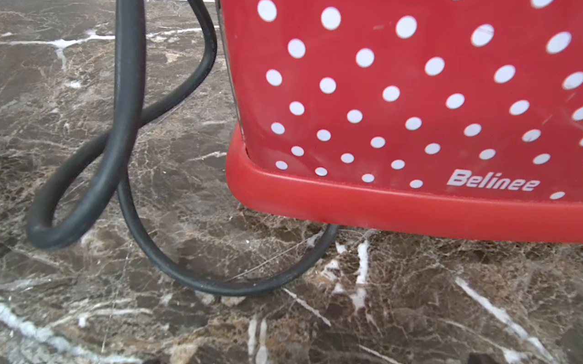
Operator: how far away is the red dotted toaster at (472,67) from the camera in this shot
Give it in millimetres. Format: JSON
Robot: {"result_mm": 102}
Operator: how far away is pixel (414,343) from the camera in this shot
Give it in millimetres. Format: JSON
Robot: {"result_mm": 146}
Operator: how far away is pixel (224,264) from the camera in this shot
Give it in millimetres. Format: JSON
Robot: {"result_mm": 175}
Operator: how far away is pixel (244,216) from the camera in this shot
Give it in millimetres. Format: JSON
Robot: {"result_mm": 193}
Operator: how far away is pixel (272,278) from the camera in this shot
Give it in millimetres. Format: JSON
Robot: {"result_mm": 162}
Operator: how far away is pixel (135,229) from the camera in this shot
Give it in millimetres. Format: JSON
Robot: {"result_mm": 168}
